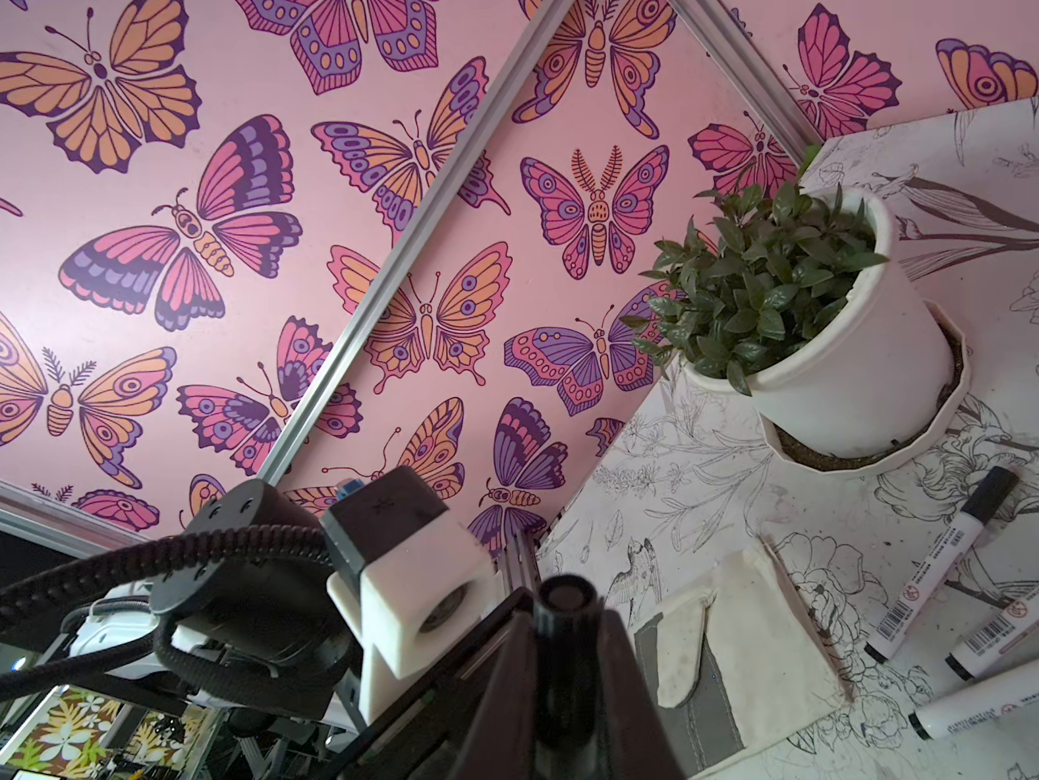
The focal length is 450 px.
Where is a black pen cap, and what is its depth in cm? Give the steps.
Location: (998, 482)
Opposite edges: (973, 516), (1007, 469)
Apparent size = √((1007 - 973)² + (516 - 469)²) = 58 px
Actual size ≈ 3.3 cm
Depth = focal length · actual size / apparent size = 450 · 3.3 / 58 = 25.6 cm
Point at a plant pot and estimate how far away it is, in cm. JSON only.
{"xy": [848, 393], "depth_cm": 30.2}
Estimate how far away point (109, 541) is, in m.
0.62
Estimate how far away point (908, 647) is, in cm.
27.9
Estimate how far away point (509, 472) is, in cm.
73.7
